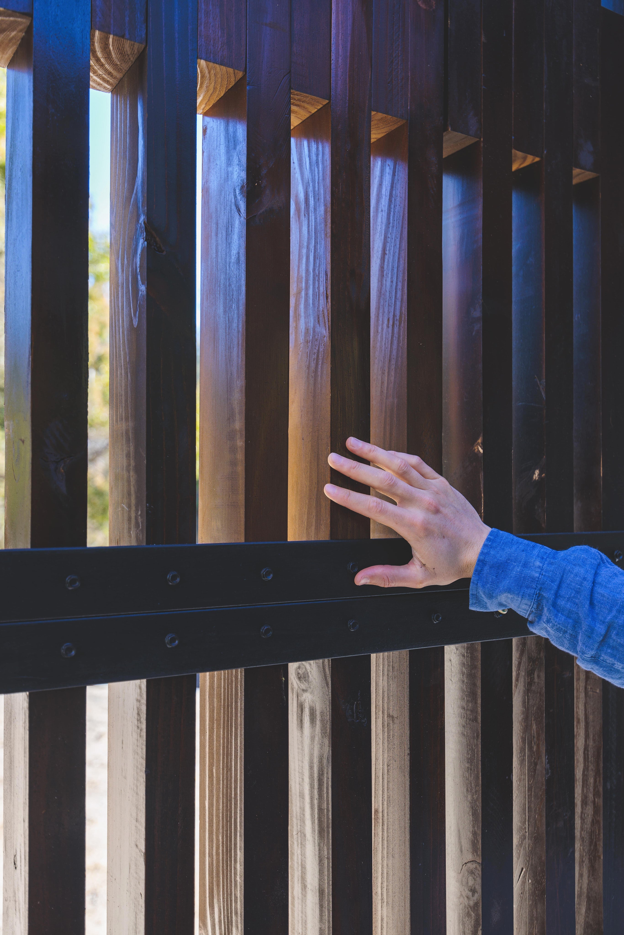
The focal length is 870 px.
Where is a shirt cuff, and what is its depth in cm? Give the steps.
Location: (507, 573)
Edge pixels: (486, 610), (526, 540)
Size in the image = sqrt((526 - 486)^2 + (610 - 540)^2) = 81 px
Real size ≈ 8.5 cm
Distance = focal length * real size / size in the image = 870 * 8.5 / 81 = 91.3 cm
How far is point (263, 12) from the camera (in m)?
0.950
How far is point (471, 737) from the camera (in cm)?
114.0
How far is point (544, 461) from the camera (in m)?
1.189
